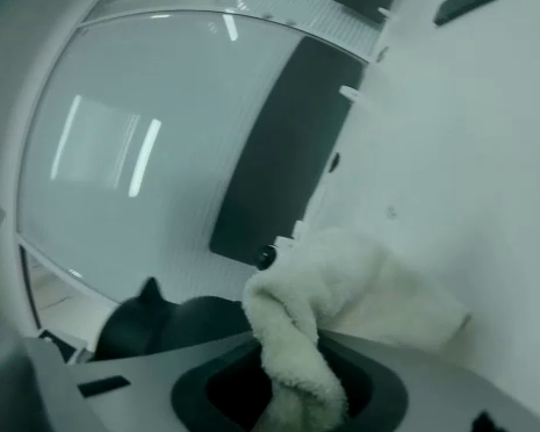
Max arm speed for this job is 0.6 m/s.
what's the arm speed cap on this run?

The arm speed is capped at 0.6 m/s.

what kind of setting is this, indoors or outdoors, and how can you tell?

It's indoors, with bright strip lights showing on a glossy pale surface.

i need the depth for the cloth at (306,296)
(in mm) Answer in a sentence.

Seen from the camera, the cloth at (306,296) lies at a depth of 90 mm.

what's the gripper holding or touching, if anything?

It's touching a fluffy, pale cloth that runs into the dark opening at the bottom of the view.

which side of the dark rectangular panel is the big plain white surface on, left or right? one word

Right

